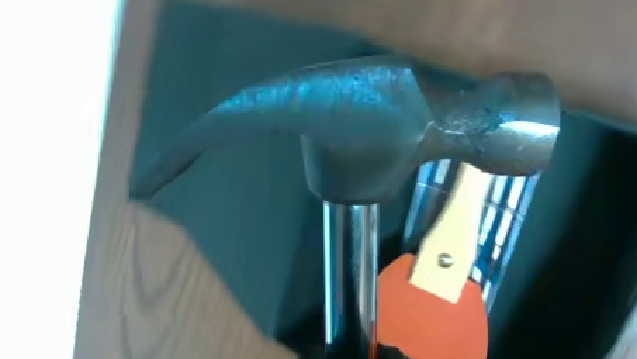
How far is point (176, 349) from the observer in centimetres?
46.2

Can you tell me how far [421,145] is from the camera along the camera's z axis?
6.8 centimetres

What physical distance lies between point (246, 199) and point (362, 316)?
12.86 inches

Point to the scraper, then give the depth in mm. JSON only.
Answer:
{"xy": [432, 324], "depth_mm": 294}

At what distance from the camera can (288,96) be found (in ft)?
0.232

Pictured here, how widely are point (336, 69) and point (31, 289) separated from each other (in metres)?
0.516

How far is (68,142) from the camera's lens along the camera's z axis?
1.513 ft

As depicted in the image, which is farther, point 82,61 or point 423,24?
point 82,61

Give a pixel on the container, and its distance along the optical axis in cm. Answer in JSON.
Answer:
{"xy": [609, 266], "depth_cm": 26.2}

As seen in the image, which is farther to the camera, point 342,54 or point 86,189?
point 86,189

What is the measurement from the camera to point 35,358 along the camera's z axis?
1.667ft

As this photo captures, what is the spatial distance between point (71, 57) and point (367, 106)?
1.464 feet

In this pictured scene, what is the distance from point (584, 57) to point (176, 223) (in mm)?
362

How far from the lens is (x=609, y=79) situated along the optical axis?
260mm

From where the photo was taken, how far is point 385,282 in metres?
0.303

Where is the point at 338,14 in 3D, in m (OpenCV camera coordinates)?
(0.015, -0.121, 0.345)

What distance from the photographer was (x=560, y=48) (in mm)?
272

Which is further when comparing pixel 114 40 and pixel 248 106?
pixel 114 40

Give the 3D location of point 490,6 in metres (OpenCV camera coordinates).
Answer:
(0.110, -0.111, 0.291)
